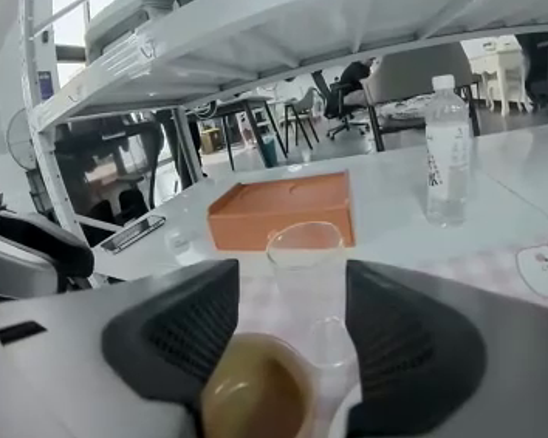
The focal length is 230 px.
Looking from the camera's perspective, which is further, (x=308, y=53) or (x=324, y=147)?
(x=324, y=147)

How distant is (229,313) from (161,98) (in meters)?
0.84

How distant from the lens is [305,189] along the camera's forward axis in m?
0.42

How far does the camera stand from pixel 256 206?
40.2 centimetres

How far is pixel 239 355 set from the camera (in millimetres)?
200

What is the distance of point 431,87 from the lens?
2.203ft

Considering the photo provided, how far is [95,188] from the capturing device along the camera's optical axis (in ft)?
2.46

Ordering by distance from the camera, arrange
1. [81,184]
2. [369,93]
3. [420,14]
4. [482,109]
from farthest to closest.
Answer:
[482,109] → [369,93] → [81,184] → [420,14]

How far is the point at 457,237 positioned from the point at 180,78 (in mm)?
682

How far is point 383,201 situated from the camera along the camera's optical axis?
17.62 inches

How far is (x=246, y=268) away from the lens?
37.9 cm

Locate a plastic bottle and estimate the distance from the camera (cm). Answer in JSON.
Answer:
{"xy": [448, 153], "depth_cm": 25.9}

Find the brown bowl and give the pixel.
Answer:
(251, 407)

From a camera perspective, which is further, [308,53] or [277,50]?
[308,53]

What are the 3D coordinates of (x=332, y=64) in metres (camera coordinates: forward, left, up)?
(0.645, -0.194, 0.508)

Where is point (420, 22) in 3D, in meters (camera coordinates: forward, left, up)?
(0.398, -0.391, 0.493)

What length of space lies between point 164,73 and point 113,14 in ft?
0.73

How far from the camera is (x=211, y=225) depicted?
0.42 metres

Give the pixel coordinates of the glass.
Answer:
[305, 251]

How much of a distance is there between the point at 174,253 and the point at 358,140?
3.00 m
